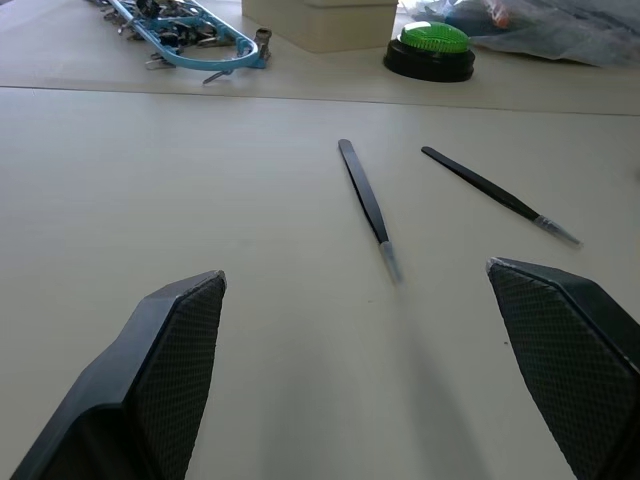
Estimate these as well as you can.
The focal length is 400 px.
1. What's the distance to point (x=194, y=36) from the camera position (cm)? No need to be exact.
39
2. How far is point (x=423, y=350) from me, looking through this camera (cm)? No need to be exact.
15
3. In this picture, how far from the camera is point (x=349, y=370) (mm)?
141
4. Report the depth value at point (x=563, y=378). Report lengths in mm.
72
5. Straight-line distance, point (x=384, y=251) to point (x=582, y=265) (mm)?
102
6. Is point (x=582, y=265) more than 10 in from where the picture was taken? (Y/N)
N
